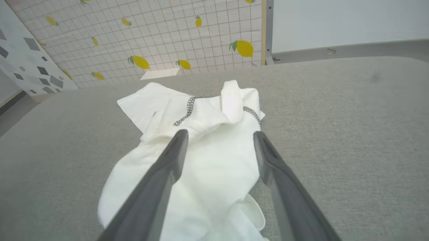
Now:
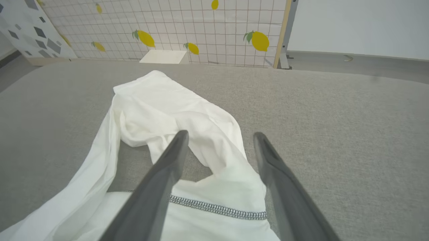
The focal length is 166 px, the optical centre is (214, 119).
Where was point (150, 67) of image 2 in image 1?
[147, 81]
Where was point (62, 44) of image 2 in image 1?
[64, 78]
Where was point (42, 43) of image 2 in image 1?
[46, 80]
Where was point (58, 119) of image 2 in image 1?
[71, 134]
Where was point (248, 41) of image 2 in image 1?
[234, 49]
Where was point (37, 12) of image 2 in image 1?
[39, 53]
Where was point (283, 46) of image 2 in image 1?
[268, 49]
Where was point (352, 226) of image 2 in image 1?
[331, 174]
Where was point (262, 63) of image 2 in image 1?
[251, 67]
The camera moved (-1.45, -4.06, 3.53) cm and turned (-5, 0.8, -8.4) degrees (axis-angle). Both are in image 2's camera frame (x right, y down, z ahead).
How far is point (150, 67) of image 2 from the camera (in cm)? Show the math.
Match in image 1: (147, 81)
Lens distortion: small
Corrected for the turn = (147, 81) rotated by (5, -0.8, 8.4) degrees = (150, 55)
Parallax in y = 55 - 67 = -12 px
Pixels from centre = 55 - 119 = -64 px
Depth = (focal length · move down - pixels from centre · move ahead) / parallax = (166 · (-4.06) - (-64) · 3.53) / (-12) = (-673.96 - (-225.92)) / (-12) = -448.04 / (-12) = 37.3 cm
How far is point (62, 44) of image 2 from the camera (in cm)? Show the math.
Match in image 1: (64, 78)
Lens distortion: too large to triangulate
Estimated depth ≈ 100.2 cm
